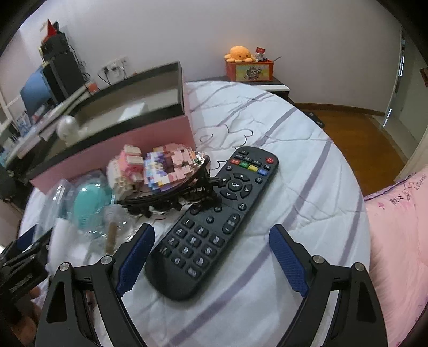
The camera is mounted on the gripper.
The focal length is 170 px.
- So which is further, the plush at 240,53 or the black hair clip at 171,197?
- the plush
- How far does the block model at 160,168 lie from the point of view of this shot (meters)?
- around 0.142 meters
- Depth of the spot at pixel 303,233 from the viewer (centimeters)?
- around 10.9 centimeters
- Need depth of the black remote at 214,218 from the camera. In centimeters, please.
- around 11.7 centimeters
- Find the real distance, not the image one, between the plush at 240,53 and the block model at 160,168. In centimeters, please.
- around 113.1 centimeters
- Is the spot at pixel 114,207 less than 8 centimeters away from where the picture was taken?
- no
